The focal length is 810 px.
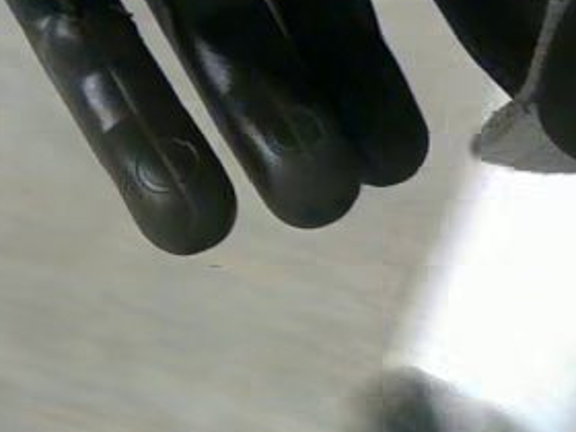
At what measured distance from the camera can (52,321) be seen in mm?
578

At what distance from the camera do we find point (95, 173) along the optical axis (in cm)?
56.5

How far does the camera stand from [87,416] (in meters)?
0.591

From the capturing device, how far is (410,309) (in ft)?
1.985

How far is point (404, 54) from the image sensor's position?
57.4 cm

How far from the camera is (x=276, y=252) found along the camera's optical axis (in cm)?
58.6

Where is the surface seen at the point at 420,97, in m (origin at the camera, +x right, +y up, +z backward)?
(0.096, 0.085, -0.579)

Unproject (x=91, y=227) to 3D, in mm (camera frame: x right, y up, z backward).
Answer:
(-132, -8, -570)

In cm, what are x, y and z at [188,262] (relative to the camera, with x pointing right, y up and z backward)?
(-6.9, -3.3, -58.1)

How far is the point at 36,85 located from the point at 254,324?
219 millimetres

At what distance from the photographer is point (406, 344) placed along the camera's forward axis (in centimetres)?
60.7

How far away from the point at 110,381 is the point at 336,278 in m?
0.177

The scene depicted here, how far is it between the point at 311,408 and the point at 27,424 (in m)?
0.201

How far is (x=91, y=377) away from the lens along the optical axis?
1.927 feet

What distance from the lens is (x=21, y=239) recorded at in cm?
56.7

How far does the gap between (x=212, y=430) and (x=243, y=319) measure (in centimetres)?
8.8
